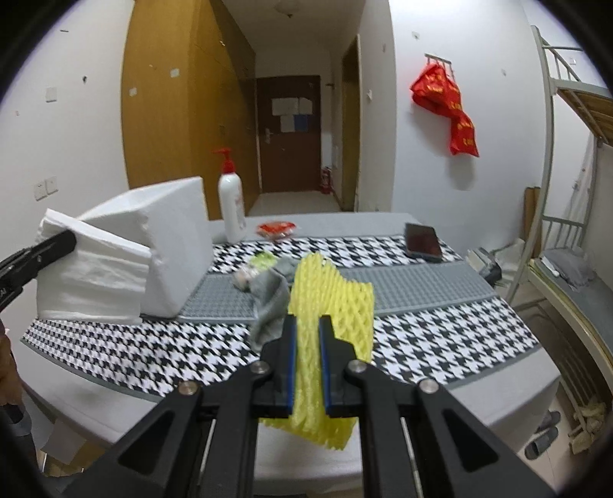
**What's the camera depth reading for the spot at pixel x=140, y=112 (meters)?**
The depth is 1.06 metres.

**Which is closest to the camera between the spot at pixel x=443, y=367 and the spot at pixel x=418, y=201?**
The spot at pixel x=443, y=367 sits closer.

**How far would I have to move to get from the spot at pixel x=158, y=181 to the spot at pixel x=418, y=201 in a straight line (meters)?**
1.78 metres

